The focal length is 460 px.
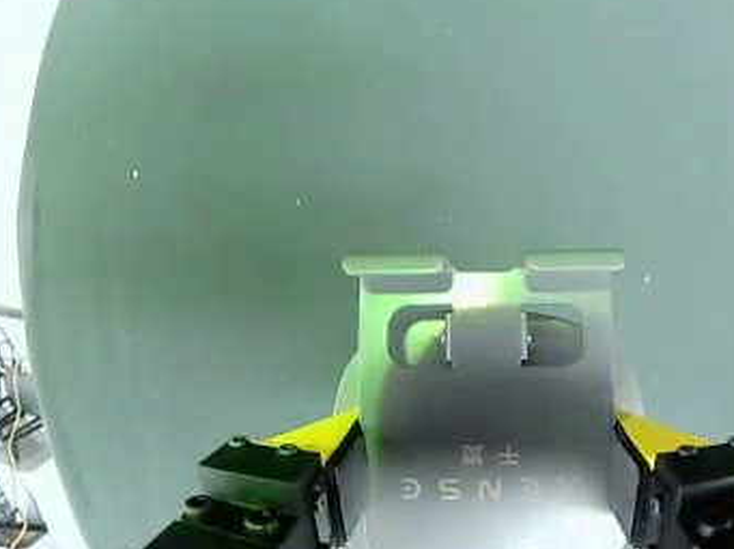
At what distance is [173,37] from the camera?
20.9 cm

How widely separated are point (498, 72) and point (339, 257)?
113 millimetres

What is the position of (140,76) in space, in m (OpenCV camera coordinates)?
(-0.133, -0.103, 0.214)

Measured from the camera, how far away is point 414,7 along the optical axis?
191 mm

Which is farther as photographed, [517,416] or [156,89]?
[156,89]

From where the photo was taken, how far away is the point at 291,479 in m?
0.077

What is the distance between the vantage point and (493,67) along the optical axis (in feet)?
0.622

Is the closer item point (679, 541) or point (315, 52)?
point (679, 541)

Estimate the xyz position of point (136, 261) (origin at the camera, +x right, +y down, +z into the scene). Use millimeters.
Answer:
(-127, -5, 225)

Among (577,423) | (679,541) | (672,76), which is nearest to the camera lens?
(679,541)

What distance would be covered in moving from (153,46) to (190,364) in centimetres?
17.0

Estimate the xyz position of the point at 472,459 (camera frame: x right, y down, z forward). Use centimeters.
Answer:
(2.2, 4.2, 9.6)

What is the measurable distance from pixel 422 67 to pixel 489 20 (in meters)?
0.041

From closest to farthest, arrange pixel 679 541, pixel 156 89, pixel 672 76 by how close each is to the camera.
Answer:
pixel 679 541 < pixel 672 76 < pixel 156 89

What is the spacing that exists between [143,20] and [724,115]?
329 mm

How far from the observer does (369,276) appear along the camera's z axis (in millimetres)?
108

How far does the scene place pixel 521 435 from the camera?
3.68 inches

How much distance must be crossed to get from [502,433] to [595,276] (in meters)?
0.042

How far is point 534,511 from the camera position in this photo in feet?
0.297

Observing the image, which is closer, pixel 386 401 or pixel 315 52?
pixel 386 401

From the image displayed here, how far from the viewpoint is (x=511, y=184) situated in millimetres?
195

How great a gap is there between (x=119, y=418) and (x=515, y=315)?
25.0 centimetres

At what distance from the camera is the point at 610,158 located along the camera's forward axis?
18.7cm
